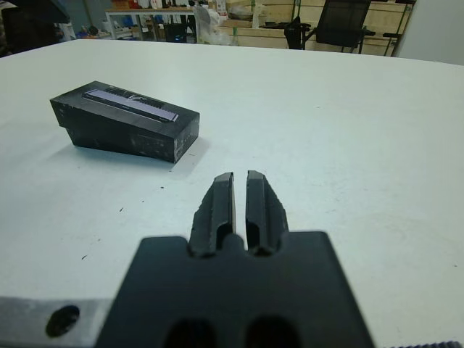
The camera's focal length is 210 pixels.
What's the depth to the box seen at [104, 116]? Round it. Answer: 18cm, roughly.
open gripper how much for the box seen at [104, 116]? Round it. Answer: 6cm or so.
